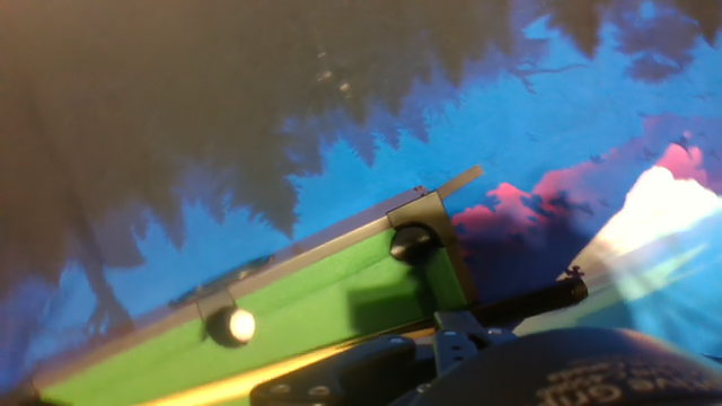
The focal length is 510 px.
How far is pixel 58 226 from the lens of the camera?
1.357ft

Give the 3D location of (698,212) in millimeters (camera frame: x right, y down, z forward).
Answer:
(280, 6, 433)

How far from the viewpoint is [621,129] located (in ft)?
1.38

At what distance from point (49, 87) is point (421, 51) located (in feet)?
0.96

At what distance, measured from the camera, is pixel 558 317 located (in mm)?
442

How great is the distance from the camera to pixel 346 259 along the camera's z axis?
1.179 feet

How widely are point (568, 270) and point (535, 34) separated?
0.20m

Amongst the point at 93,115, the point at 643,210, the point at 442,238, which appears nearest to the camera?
the point at 442,238

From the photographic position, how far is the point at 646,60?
0.41 meters

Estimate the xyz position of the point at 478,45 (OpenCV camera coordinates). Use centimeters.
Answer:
(8.9, -12.8, 40.9)

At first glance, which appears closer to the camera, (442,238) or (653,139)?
(442,238)

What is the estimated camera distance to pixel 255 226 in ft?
1.38

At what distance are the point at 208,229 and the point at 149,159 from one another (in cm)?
7.2

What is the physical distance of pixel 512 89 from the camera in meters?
0.41

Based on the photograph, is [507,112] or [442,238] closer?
[442,238]

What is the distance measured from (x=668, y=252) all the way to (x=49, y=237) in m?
0.52

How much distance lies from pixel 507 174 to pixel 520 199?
2.4cm

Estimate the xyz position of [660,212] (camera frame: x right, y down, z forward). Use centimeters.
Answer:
(24.6, 0.6, 43.2)

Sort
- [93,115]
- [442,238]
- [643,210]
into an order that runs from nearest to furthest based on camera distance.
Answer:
[442,238] < [93,115] < [643,210]

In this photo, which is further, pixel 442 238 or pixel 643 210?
pixel 643 210

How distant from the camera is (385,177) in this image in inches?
16.56

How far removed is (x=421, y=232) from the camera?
36.1cm

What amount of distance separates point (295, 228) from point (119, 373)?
166 mm
